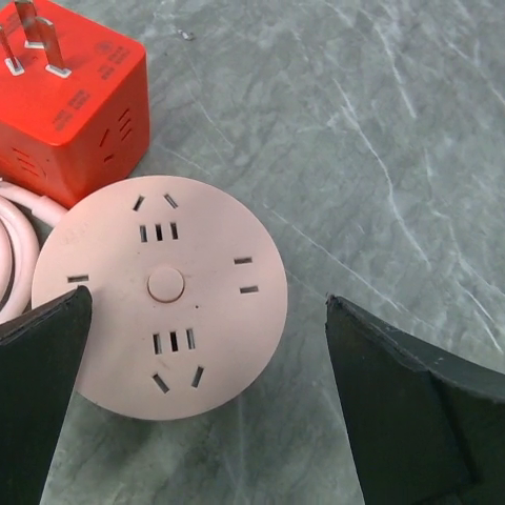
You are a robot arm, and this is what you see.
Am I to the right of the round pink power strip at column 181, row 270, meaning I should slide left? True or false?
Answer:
True.
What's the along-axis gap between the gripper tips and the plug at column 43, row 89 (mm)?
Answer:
59
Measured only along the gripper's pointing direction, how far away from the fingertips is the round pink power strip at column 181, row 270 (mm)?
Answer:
21
